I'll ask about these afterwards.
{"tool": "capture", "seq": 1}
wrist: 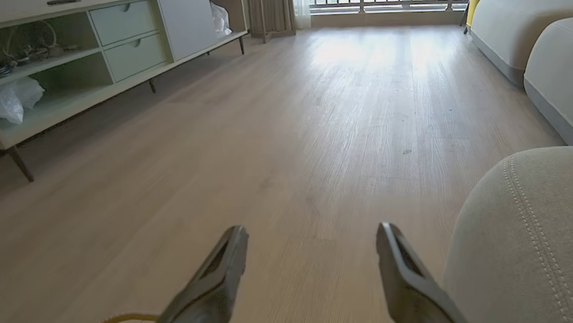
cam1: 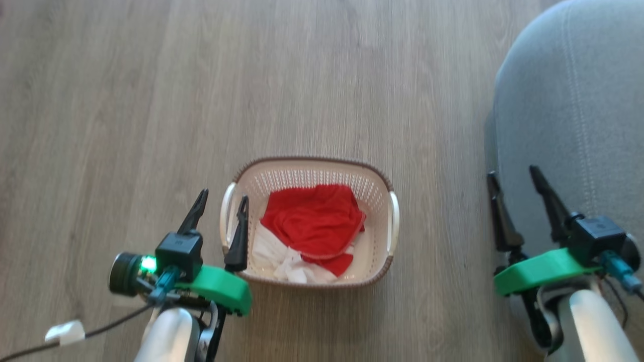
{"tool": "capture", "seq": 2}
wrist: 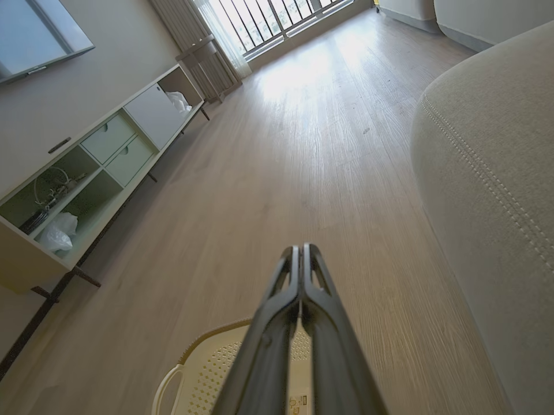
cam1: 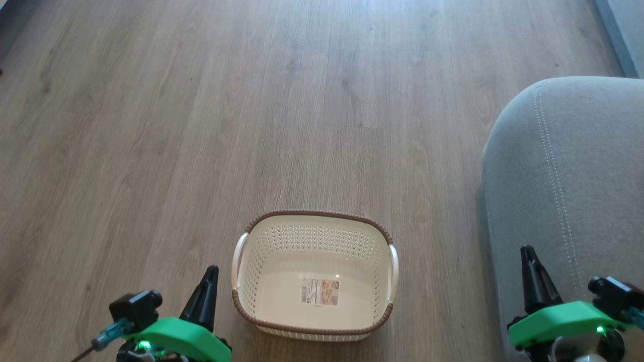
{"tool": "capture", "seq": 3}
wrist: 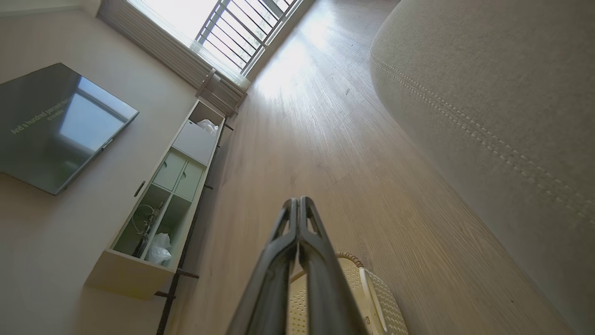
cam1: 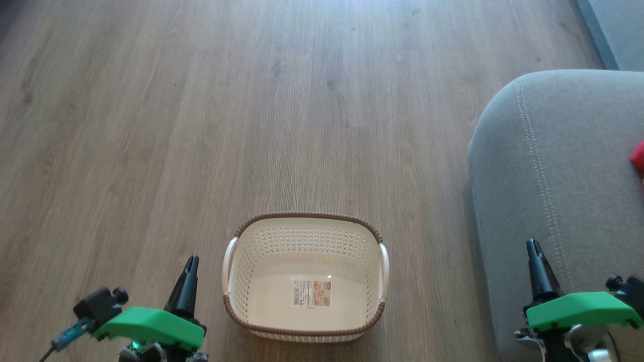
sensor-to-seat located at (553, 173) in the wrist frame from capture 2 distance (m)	0.189
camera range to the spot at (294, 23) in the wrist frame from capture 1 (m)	3.004
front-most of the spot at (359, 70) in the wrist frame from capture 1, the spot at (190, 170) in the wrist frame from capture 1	spot at (190, 170) in the wrist frame from capture 1
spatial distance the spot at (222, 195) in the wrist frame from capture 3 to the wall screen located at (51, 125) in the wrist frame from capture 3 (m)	1.250
